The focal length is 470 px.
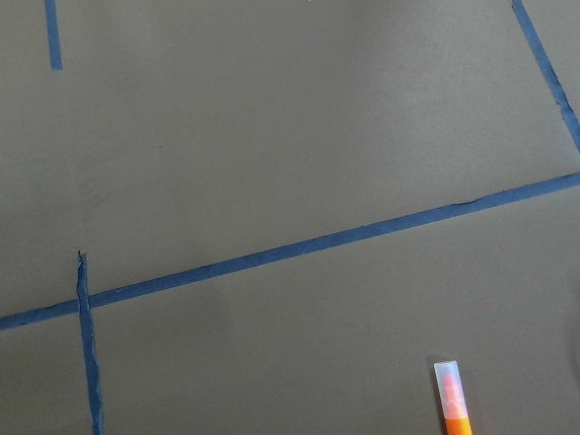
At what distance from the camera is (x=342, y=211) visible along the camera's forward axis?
0.364 meters

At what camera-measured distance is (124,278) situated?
0.363m

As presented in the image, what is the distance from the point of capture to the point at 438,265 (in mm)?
348

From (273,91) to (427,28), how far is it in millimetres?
142

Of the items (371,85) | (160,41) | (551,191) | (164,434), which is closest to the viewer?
(164,434)

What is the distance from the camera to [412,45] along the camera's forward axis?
39.6 cm

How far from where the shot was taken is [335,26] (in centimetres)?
40.5

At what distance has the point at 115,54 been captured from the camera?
414mm

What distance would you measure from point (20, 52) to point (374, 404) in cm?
41.7

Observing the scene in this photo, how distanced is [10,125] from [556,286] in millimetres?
453

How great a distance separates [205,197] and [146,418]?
0.166m

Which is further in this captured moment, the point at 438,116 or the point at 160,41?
the point at 160,41

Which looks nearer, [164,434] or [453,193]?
[164,434]

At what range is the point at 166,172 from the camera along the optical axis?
383 mm

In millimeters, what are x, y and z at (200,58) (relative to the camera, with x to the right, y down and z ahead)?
(-77, -137, 407)

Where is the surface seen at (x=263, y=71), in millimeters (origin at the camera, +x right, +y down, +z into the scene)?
(-23, -124, 400)

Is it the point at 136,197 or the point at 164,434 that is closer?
the point at 164,434

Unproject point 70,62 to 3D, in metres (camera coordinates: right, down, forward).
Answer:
(-0.192, -0.136, 0.416)

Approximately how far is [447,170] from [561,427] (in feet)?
0.642

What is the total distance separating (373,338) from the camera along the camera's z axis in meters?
0.338

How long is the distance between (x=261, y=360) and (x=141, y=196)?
15.9 centimetres

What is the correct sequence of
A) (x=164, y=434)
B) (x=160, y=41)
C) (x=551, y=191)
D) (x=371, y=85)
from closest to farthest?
(x=164, y=434) < (x=551, y=191) < (x=371, y=85) < (x=160, y=41)

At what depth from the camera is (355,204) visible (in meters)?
0.364
